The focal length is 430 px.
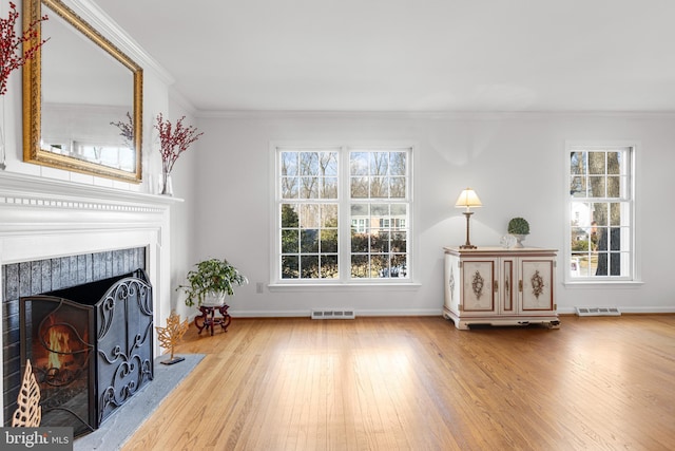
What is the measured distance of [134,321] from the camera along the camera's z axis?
292 cm

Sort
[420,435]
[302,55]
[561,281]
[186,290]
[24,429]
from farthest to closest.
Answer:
[561,281]
[186,290]
[302,55]
[420,435]
[24,429]

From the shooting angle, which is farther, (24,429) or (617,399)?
(617,399)

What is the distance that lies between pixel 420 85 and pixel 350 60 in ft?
3.13

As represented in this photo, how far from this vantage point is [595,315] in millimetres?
5277

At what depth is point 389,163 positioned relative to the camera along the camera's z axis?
5391 millimetres

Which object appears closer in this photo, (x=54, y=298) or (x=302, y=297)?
(x=54, y=298)

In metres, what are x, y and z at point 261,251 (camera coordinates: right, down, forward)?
(-0.92, 0.32, 5.22)

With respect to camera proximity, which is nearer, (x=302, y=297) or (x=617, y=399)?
(x=617, y=399)

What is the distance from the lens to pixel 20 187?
1.94 m

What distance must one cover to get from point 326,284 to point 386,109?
2.22 metres

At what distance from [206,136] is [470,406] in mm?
4102

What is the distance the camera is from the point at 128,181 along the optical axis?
10.3 ft

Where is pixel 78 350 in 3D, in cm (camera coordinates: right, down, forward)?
(-143, 69, 238)

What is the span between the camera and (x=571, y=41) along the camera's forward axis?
3244 millimetres

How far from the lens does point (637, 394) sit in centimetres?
292

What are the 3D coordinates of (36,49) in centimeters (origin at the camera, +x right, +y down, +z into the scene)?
(-141, -82, 202)

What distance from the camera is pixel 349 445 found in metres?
2.26

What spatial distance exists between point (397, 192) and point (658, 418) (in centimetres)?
345

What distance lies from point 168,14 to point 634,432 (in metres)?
3.74

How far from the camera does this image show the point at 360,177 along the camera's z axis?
17.6ft

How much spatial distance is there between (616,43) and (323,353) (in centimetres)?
343

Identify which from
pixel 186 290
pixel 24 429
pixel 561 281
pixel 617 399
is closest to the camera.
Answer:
pixel 24 429
